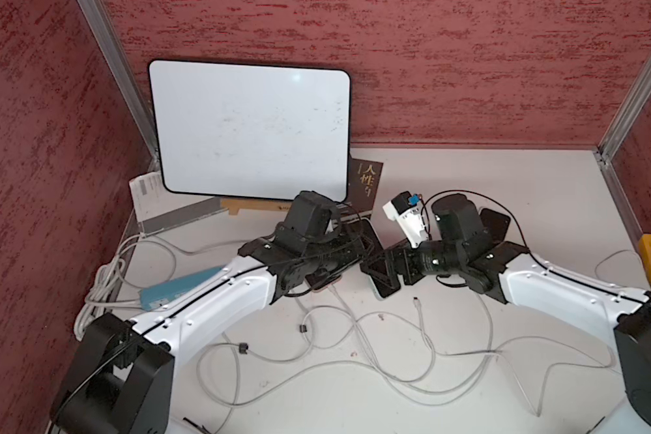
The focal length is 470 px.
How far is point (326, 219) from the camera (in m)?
0.693
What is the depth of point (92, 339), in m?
0.450
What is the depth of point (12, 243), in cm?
75.4
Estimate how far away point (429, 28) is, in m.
1.007
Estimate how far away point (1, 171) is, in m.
0.735
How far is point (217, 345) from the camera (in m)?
0.878
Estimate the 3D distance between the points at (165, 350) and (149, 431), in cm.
7.7
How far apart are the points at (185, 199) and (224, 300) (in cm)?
62.6
